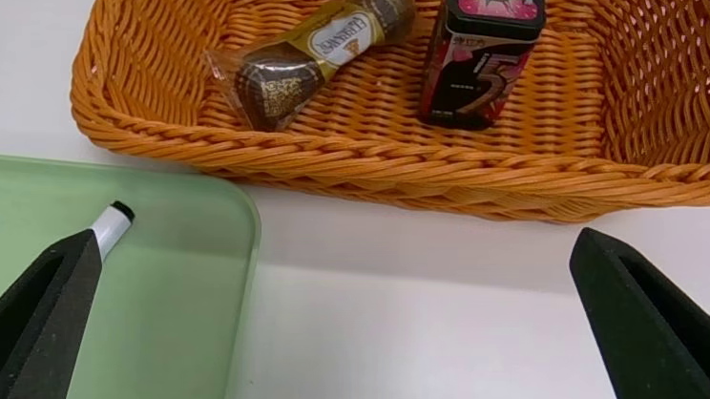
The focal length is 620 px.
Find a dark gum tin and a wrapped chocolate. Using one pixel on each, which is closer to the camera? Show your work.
Dark gum tin: at (482, 37), depth ≈ 27.8 cm
Wrapped chocolate: at (308, 52), depth ≈ 32.5 cm
Depths: 27.8 < 32.5
Closer: dark gum tin
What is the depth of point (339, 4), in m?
0.343
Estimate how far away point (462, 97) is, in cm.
32.0
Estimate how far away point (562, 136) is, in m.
0.344
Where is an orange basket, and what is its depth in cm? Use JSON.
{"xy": [427, 166], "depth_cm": 25.0}
